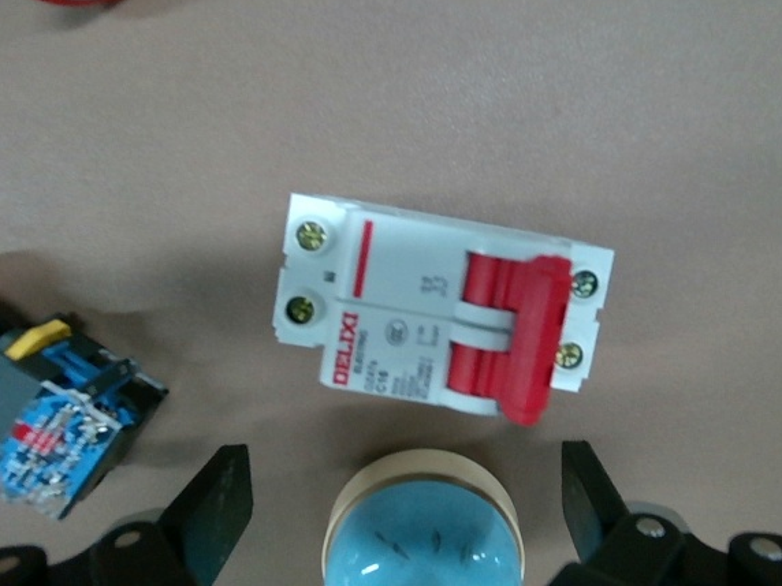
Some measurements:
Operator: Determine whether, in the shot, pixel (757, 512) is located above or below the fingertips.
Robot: below
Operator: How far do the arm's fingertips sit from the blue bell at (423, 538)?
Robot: 1.0 inches
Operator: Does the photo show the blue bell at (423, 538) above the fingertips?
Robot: no
